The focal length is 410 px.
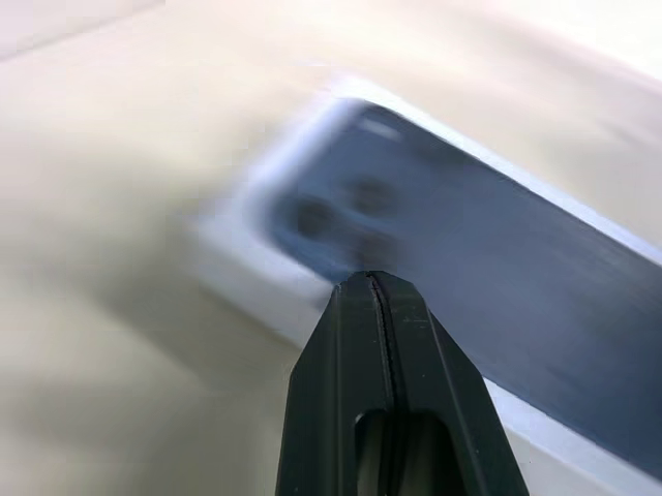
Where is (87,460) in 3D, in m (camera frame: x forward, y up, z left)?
(0.093, -0.050, 0.058)

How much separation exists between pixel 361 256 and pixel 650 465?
0.084 meters

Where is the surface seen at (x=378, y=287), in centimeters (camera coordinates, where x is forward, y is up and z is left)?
(8.1, -0.8, -0.9)

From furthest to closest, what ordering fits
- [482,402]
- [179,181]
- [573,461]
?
[179,181] > [573,461] > [482,402]

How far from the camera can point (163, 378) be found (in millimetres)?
105

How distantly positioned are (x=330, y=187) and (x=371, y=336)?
5.5 cm

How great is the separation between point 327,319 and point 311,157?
0.192 ft

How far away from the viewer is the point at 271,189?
0.108 meters

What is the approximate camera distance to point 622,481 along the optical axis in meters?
0.089

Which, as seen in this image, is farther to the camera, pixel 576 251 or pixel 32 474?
pixel 576 251

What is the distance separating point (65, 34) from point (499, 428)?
0.204m

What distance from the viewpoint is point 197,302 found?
111 mm

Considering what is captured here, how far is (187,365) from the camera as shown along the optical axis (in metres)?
0.107

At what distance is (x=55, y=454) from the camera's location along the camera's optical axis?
3.61 inches

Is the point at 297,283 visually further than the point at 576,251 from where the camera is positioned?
No

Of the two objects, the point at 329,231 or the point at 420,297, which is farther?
the point at 329,231

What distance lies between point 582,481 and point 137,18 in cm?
23.1

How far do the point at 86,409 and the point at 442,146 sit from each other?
13.3cm

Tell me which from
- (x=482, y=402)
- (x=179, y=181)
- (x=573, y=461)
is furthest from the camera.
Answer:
(x=179, y=181)

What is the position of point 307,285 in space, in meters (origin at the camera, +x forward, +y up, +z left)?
(0.100, -0.009, 0.006)

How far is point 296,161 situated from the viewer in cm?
11.6

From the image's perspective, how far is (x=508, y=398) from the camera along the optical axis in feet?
0.305

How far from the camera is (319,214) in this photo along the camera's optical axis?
4.18 inches
